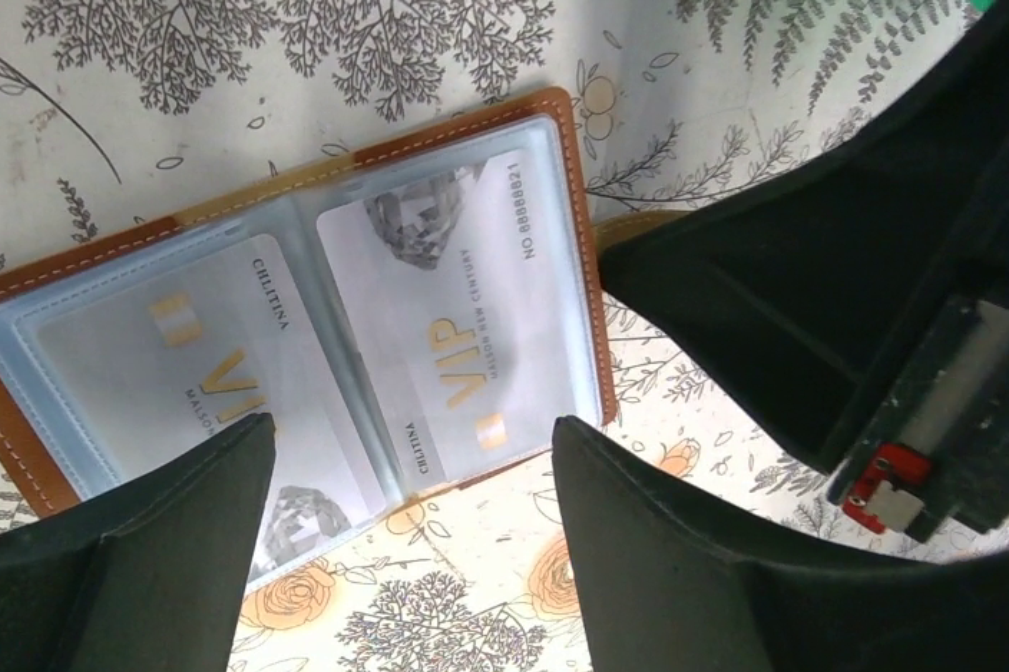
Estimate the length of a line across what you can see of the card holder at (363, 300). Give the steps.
True size ≈ 15.3 cm
Edge pixels: (10, 471), (595, 265)
Apparent size = √((595 − 10)² + (471 − 265)²) = 620 px
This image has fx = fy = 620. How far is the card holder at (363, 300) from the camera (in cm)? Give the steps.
Depth = focal length × true size ÷ apparent size = 620 × 15.3 ÷ 620 = 15.3 cm
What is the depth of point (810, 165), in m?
0.116
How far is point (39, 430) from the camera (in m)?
0.133
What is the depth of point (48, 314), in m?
0.126
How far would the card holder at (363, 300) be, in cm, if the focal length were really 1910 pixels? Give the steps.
Depth = focal length × true size ÷ apparent size = 1910 × 15.3 ÷ 620 = 47.1 cm
